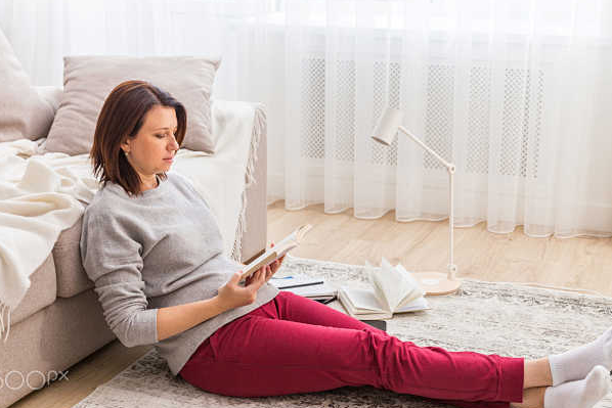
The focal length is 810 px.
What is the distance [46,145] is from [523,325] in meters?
1.64

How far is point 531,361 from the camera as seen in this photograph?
5.87 ft

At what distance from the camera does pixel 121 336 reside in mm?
1886

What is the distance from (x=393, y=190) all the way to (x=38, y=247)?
208 centimetres

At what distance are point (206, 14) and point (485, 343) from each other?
2.13 meters

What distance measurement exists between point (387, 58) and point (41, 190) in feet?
6.01

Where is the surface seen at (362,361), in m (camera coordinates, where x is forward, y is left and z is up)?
(1.84, -0.13, -0.36)

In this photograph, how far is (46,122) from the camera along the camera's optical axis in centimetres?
287

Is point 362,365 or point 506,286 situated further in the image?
point 506,286

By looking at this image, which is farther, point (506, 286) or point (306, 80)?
point (306, 80)

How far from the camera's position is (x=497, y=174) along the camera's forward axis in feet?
11.1

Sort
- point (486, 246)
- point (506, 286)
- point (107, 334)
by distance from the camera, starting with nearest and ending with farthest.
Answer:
point (107, 334)
point (506, 286)
point (486, 246)

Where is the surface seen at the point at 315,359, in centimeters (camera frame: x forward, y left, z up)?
(185, -2, -36)

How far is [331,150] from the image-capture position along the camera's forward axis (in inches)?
143

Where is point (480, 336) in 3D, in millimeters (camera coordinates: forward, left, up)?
(2344, -506, -386)

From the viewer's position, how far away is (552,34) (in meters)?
3.25

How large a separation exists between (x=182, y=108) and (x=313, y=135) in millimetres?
1768

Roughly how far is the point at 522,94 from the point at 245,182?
4.11 ft

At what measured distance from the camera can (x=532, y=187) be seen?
338 centimetres

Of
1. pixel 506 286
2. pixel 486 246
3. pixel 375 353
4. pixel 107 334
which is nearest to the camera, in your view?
pixel 375 353

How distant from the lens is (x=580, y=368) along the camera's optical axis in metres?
1.76

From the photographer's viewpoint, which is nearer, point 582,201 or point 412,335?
point 412,335

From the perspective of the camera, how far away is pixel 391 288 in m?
2.51
